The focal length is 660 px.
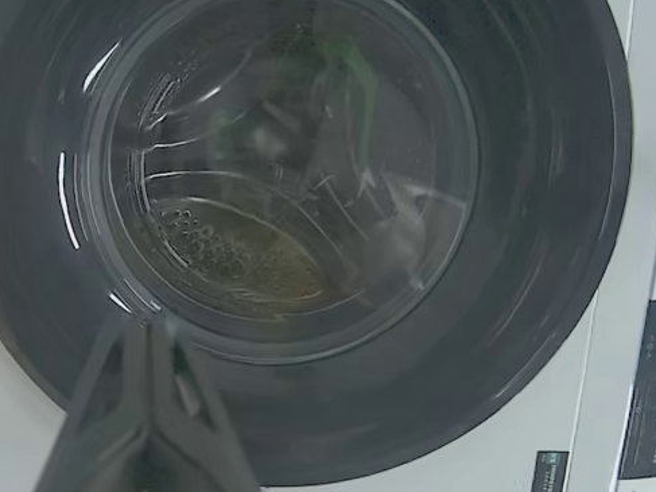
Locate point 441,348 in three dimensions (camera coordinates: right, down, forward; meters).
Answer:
(0.082, 0.078, 0.526)

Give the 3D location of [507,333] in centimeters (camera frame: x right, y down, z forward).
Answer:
(12.6, 6.5, 52.2)

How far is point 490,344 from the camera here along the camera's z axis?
524 mm

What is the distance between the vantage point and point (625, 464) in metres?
0.614

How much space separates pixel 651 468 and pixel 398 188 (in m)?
0.326

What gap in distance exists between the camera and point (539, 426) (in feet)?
1.940

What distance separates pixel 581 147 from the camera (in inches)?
19.35

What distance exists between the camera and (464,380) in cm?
52.7

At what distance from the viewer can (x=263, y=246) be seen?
545 mm

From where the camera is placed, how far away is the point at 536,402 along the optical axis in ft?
1.917

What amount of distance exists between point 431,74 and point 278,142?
12.1 cm

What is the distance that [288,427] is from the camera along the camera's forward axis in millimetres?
534

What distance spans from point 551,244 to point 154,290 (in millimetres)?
298

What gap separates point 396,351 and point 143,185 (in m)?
0.240

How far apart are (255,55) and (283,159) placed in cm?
8.3

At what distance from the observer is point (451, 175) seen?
0.525 metres

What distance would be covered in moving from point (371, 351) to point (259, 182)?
159 millimetres

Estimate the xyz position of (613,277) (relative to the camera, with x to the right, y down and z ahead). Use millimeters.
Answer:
(211, 25, 563)
